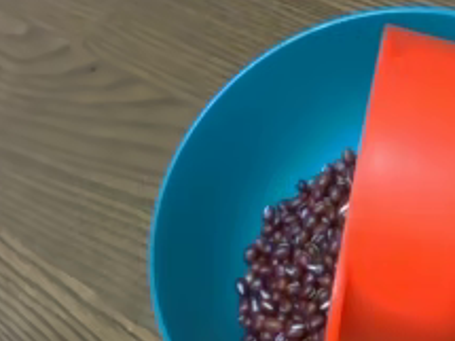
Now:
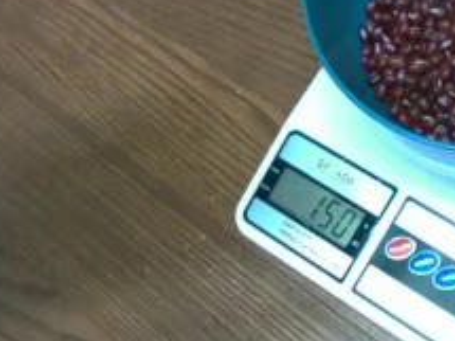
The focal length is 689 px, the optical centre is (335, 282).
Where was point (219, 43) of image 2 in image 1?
[110, 273]
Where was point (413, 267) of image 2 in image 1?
out of view
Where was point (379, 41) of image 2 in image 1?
[257, 297]
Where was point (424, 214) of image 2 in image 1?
out of view
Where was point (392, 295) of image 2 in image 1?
out of view
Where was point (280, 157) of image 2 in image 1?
out of view
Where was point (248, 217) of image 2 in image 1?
out of view
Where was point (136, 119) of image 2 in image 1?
out of view
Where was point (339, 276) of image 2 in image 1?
out of view
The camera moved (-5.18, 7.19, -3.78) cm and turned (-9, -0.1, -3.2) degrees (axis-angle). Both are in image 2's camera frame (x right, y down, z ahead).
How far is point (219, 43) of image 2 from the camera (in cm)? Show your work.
In image 1: (110, 273)
Lens distortion: small
With the camera's turn undone = (110, 273) rotated by (9, 0.1, 3.2) degrees = (112, 151)
Parallax in y = 151 − 43 = 108 px
Pixels from centre = 151 − 282 = -131 px
Depth = (focal length × move down − pixels from centre × move ahead) ÷ parallax = (689 × 7.19 − (-131) × (-3.78)) ÷ 108 = (4953.91 − 495.18) ÷ 108 = 4458.73 ÷ 108 = 41.3 cm
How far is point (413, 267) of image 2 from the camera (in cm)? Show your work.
In image 1: out of view, so can't triangulate
Depth by eye ≈ 34.0 cm
